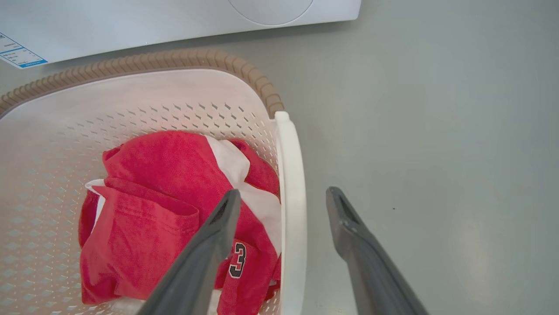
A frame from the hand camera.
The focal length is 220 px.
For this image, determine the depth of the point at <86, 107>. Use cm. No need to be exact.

15cm

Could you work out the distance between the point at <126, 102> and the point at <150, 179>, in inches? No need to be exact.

2in

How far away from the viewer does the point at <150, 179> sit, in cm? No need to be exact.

17cm

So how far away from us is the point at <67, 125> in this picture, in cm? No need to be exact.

16cm

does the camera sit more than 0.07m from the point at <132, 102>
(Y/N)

Y

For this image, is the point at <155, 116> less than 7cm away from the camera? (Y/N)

N

